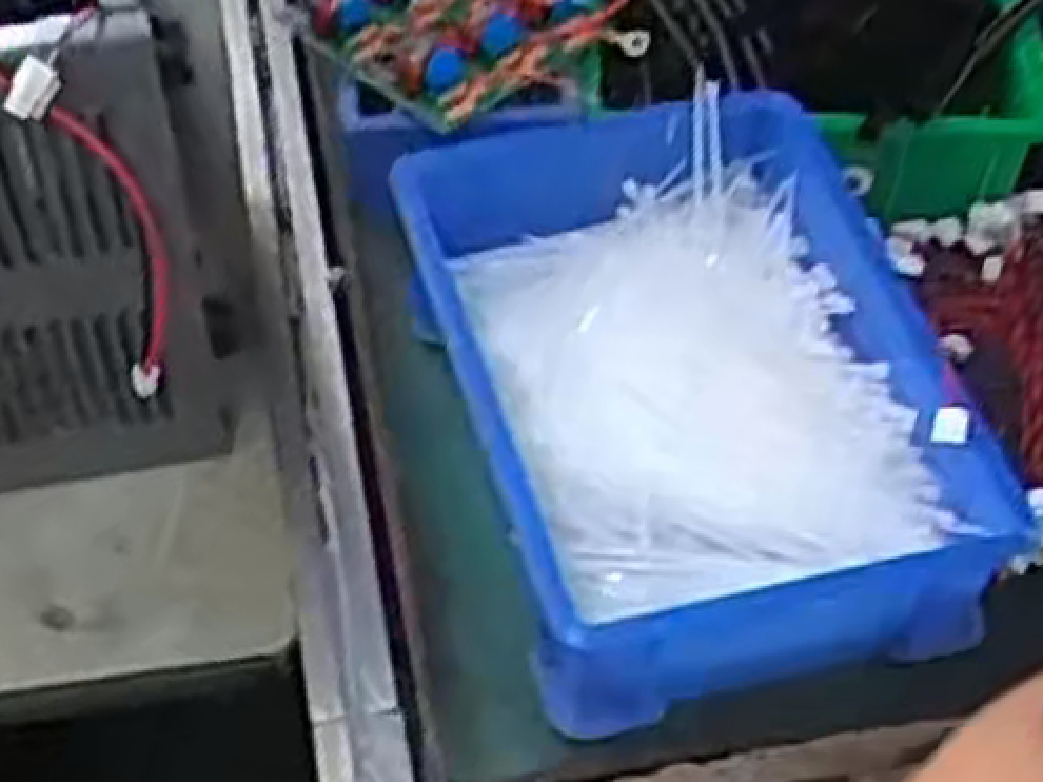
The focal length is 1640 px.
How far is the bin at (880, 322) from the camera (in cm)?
74.6
